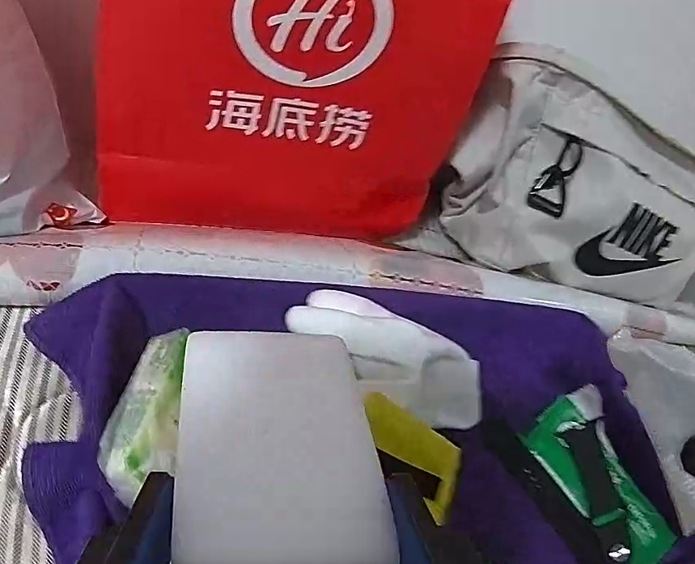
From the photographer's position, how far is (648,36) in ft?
1.328

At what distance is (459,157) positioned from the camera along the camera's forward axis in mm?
357

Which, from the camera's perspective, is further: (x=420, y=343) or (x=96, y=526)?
(x=420, y=343)

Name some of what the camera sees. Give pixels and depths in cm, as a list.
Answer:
- red paper bag (288,40): 24.8 cm
- green tissue pack (146,420): 16.2 cm
- white glove (385,339): 23.7 cm
- white foam block (280,469): 10.5 cm
- green packet (560,452): 27.0 cm
- purple cloth (523,355): 31.5 cm

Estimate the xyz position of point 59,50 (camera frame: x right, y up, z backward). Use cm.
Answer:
(-16.7, 15.0, -24.4)

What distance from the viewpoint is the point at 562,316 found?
0.338 meters

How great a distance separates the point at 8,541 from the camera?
0.153 meters

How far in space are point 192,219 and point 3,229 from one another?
0.125m

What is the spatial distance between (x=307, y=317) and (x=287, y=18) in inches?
6.28

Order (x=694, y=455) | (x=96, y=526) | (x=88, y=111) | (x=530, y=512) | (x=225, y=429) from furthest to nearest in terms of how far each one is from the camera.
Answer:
(x=88, y=111)
(x=530, y=512)
(x=694, y=455)
(x=96, y=526)
(x=225, y=429)

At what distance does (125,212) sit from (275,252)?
0.373ft

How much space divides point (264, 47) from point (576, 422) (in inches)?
11.08

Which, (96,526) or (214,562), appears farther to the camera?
(96,526)

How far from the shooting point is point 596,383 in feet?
1.014

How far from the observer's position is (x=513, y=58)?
1.056ft

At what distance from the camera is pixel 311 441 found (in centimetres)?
11.3

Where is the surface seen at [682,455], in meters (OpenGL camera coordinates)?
(0.158, -0.071, -0.181)

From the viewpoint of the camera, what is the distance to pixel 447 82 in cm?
28.7
